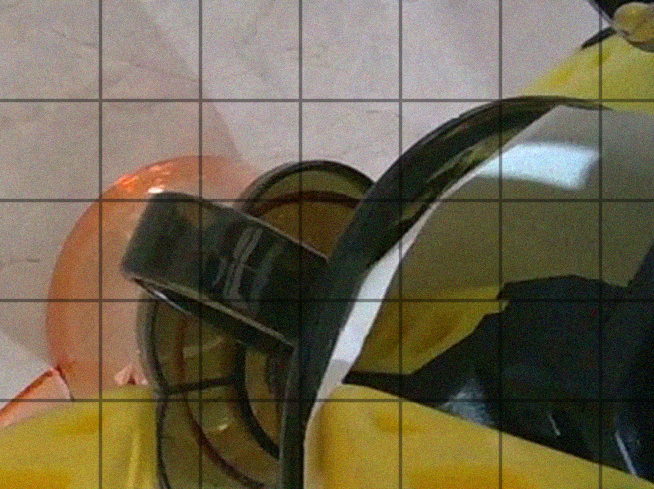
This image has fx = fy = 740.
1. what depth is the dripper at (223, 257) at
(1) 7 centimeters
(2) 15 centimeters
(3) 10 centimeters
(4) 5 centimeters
(3) 10 centimeters
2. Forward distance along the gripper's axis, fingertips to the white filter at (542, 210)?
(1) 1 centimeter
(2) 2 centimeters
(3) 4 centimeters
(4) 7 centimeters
(3) 4 centimeters
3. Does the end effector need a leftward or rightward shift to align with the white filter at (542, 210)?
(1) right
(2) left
(1) right
